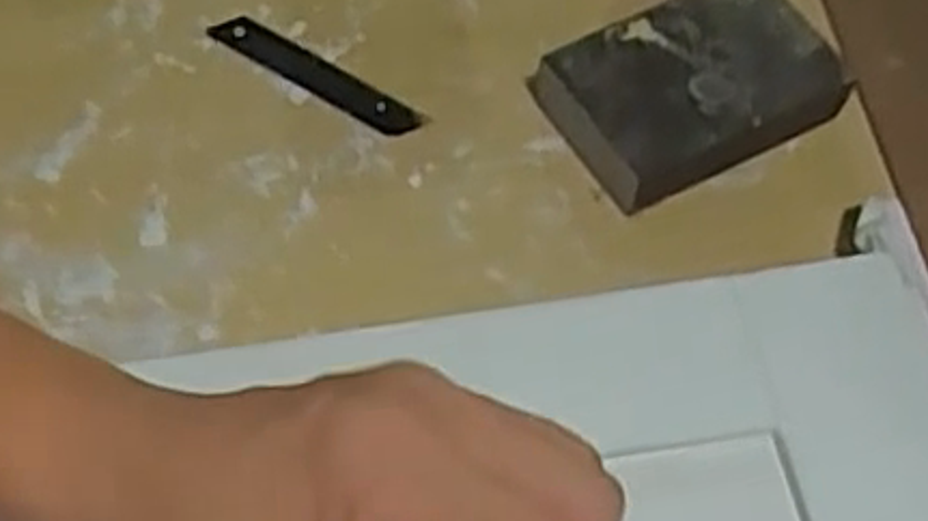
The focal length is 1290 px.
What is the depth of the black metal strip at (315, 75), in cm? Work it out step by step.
Endpoints: (220, 21), (412, 131)
Actual span ≈ 9.1 cm
Apparent span = √((412 - 220)² + (131 - 21)²) = 221 px
Distance = focal length × actual span / apparent span = 1290 × 9.1 / 221 = 53.1 cm
